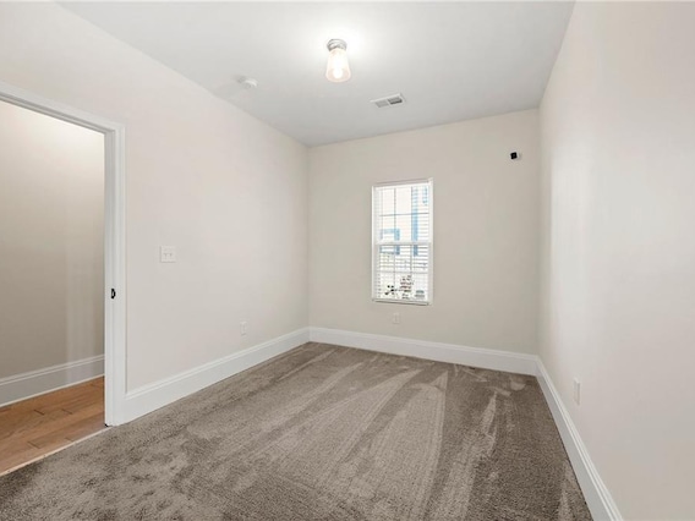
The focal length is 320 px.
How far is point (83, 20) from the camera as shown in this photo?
2008mm

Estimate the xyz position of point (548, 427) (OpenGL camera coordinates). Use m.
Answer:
(1.40, -1.16, -2.28)

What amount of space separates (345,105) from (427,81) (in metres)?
0.83

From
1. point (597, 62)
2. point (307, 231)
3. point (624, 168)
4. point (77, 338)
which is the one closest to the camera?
point (624, 168)

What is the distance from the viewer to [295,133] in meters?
3.98

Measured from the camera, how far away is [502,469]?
1.83 metres

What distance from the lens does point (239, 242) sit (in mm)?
3326

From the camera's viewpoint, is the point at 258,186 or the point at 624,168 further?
the point at 258,186

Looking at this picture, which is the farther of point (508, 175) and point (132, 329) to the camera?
point (508, 175)

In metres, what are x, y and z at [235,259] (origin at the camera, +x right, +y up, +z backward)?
(-1.16, 0.01, -3.28)

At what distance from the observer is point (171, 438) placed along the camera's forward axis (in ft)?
6.78

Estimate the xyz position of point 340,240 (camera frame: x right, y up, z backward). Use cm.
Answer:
(-10, 27, -429)

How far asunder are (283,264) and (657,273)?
3.45 metres

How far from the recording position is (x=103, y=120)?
6.98 ft

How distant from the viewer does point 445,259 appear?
3724mm

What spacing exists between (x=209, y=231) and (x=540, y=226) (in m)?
3.21

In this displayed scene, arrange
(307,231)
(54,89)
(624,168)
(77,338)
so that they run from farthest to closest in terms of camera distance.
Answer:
(307,231)
(77,338)
(54,89)
(624,168)

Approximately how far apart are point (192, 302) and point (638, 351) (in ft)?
9.49

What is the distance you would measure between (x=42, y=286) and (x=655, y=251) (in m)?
4.22

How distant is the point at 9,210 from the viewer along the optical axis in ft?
8.73

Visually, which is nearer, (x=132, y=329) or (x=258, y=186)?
(x=132, y=329)

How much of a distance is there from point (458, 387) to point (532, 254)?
5.05ft

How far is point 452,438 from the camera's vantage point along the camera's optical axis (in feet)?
7.04
